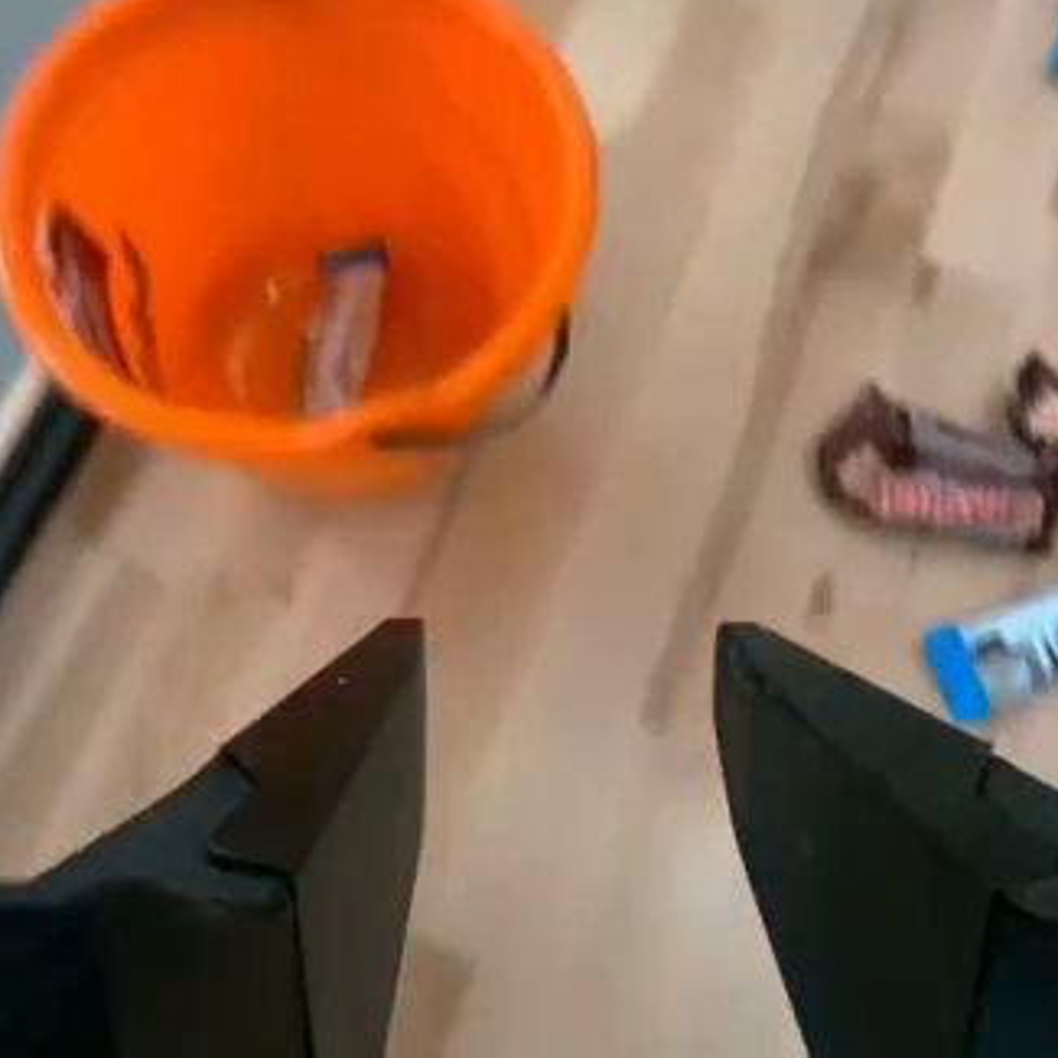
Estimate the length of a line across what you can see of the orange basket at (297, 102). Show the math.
Actual size ≈ 16.6 cm
Opposite edges: (0, 128), (578, 272)
Size in pixels = √((578 − 0)² + (272 − 128)²) = 596 px
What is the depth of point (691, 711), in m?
0.38
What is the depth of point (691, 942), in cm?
35.1
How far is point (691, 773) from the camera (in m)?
0.37
